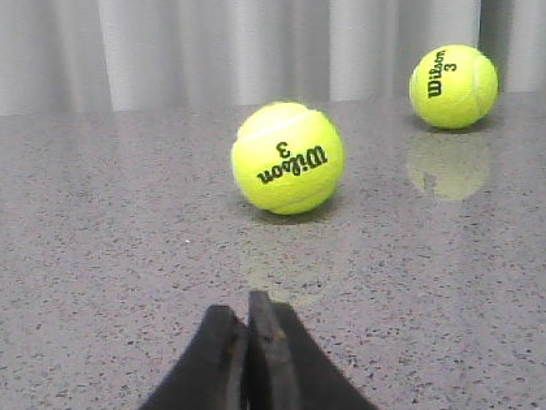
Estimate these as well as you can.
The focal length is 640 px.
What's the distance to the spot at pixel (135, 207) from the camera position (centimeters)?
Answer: Roughly 41.8 cm.
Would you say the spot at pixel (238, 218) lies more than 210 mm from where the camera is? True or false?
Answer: True.
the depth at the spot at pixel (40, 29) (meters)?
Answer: Roughly 0.628 m.
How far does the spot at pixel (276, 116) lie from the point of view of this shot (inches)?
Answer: Roughly 14.6 in.
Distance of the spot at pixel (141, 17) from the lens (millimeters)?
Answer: Roughly 621 mm.
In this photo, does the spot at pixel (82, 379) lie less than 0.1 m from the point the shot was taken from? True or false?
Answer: False.
